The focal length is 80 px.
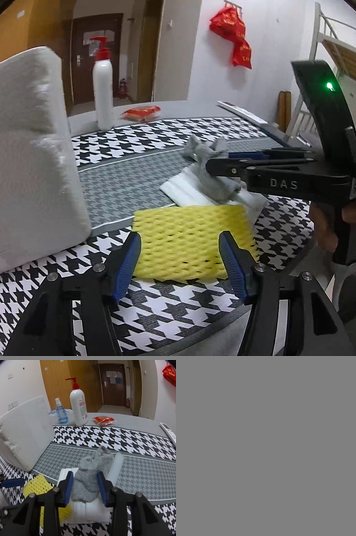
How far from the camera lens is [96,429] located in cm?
29.2

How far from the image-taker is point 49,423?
24.8cm

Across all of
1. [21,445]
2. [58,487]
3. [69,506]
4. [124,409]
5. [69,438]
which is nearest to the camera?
[58,487]

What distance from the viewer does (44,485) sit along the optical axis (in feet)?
0.430

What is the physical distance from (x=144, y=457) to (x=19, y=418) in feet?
1.027

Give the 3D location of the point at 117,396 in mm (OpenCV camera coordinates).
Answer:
(1276, -2200, 2907)

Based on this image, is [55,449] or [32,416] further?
[55,449]

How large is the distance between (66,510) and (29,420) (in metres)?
0.215

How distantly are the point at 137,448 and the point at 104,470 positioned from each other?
0.132 m

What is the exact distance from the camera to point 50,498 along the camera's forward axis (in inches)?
2.34

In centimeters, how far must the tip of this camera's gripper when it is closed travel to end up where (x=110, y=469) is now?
5.0

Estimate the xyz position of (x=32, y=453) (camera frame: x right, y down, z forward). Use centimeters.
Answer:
(-14.7, 1.2, 18.4)

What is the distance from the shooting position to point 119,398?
9.658ft

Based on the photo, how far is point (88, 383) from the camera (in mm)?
1570

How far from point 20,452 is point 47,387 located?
5.427 ft

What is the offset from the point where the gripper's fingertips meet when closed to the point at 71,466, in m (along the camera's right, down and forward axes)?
(-0.033, -0.001, 0.056)

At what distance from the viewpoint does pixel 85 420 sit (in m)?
0.323

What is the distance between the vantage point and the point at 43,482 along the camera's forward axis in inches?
5.37

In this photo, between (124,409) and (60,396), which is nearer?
(60,396)

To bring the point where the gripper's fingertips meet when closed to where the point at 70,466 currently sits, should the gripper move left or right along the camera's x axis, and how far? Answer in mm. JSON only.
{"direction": "left", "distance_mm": 37}

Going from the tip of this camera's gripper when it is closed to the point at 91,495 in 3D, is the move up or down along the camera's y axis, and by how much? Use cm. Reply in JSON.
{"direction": "down", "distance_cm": 3.0}

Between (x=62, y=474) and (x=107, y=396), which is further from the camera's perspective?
(x=107, y=396)

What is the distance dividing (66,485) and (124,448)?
6.86 inches

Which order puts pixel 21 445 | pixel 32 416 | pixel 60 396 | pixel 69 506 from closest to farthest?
pixel 69 506 → pixel 21 445 → pixel 32 416 → pixel 60 396

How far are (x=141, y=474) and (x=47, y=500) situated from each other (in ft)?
0.566

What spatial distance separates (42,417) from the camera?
21.1 centimetres

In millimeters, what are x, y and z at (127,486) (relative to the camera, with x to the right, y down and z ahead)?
(75, 71, 131)
